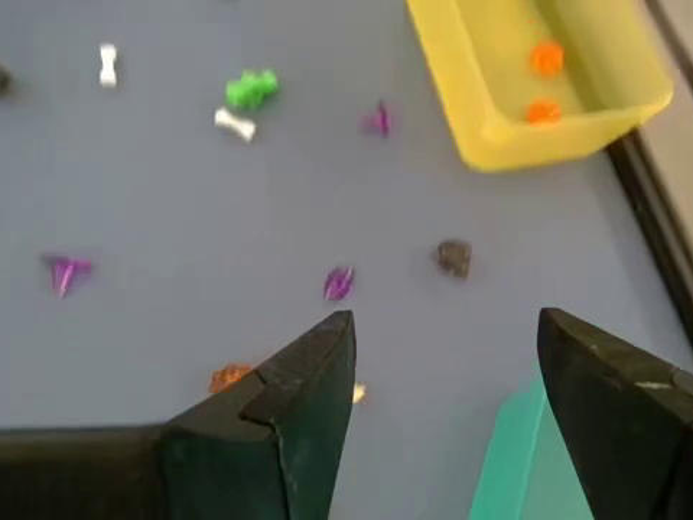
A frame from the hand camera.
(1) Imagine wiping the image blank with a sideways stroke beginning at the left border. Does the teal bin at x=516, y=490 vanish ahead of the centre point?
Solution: No.
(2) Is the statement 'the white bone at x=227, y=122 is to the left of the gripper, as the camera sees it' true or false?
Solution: True.
